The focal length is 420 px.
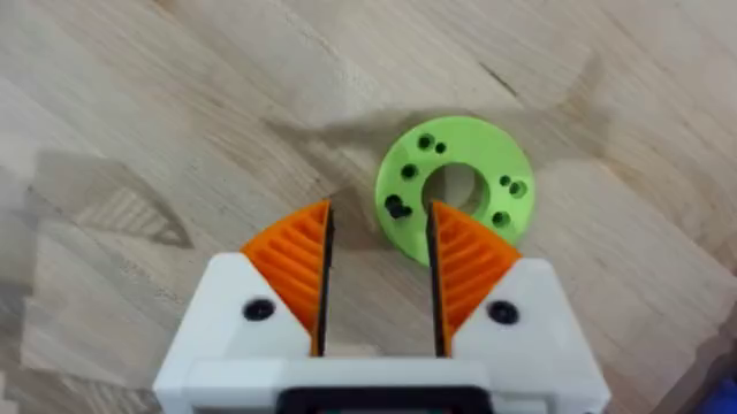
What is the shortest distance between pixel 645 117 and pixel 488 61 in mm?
100

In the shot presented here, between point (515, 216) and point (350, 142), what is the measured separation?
10.5cm

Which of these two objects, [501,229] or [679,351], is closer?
[501,229]

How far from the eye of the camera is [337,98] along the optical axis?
0.834 ft

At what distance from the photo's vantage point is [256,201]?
25.9cm

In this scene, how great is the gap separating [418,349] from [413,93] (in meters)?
0.16

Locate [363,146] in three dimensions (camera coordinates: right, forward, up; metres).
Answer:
(-0.006, 0.256, 0.033)

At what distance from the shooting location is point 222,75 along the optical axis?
0.25 meters

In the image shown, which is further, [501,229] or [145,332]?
[145,332]

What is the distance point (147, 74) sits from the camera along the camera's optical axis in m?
0.26

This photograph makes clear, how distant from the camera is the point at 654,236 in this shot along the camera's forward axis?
0.26 metres

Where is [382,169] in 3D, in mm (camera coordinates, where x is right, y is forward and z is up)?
(5, 238, 18)

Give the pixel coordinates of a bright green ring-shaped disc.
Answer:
(455,190)

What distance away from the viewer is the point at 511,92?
0.25 meters

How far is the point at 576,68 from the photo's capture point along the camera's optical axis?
251 millimetres

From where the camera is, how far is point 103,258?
0.26 metres

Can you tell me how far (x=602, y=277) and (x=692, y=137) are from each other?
3.93 inches
